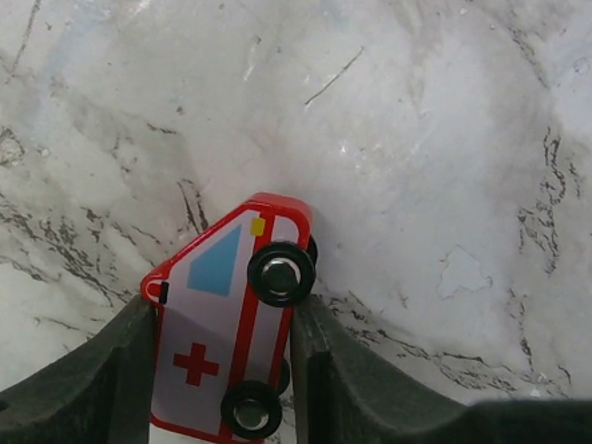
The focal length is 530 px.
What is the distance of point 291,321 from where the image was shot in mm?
129

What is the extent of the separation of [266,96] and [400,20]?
4.1cm

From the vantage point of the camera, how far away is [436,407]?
72 millimetres

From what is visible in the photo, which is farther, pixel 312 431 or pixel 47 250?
pixel 47 250

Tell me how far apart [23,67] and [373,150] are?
100mm

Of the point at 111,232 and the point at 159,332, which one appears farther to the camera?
the point at 111,232

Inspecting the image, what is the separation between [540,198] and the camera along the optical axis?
0.157m

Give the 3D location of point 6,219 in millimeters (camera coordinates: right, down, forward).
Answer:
(-85, -1, 148)

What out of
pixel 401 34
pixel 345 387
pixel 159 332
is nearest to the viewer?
pixel 345 387

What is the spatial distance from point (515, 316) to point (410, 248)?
40 mm

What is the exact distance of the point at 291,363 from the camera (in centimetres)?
13.2

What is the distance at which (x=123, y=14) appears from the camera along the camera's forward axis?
138mm

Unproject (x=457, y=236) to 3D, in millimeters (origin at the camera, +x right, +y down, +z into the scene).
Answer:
(47, 4, 158)

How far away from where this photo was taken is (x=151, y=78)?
142 millimetres

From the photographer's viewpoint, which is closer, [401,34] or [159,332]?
[159,332]

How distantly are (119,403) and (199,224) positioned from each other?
0.075 meters

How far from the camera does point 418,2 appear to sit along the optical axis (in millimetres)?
143

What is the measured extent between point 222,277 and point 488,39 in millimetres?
95

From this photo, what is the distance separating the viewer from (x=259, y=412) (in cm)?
13.3

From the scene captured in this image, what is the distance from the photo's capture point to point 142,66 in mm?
142

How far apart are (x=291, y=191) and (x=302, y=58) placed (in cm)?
3.7

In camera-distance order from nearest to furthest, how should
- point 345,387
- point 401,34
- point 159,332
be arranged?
point 345,387, point 159,332, point 401,34

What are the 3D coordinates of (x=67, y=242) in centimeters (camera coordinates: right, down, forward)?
(-6.8, 0.6, 15.1)
